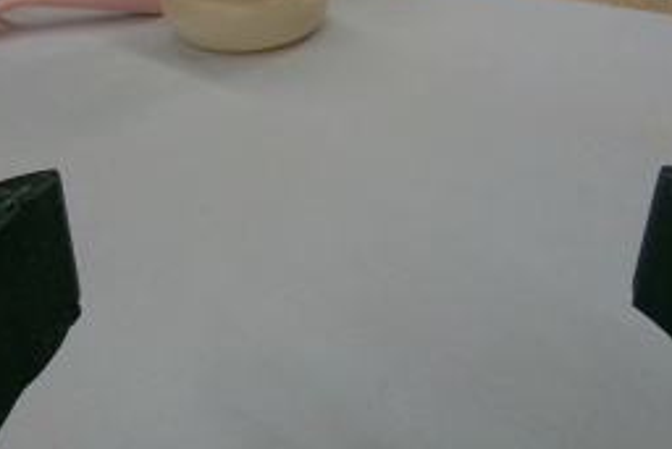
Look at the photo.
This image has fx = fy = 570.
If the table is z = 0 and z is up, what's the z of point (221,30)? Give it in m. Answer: 0.017 m
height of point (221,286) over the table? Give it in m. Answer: 0.000 m
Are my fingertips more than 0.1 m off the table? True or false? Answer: False
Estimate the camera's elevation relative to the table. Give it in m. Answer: 0.136 m
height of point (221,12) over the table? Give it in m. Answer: 0.026 m
